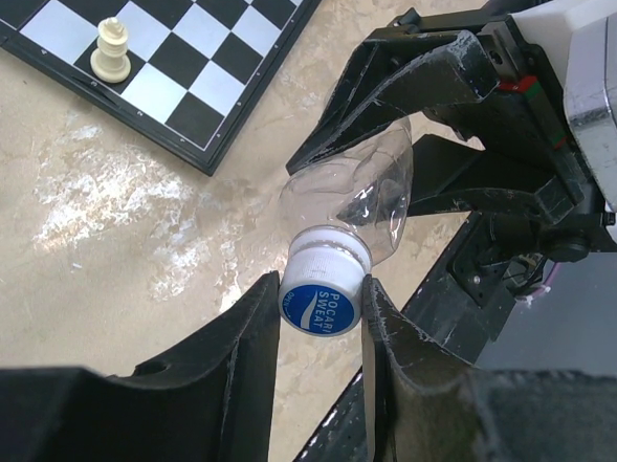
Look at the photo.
What is the separation between the fingertips and the bottle cap?
=> ~14mm.
If the jaws kept going straight ahead, would they pass within 43mm of the chessboard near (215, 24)? Write 1 for yes and 0 for no.
=> 0
Compute the depth of the chessboard in camera coordinates.
=> ~347mm.
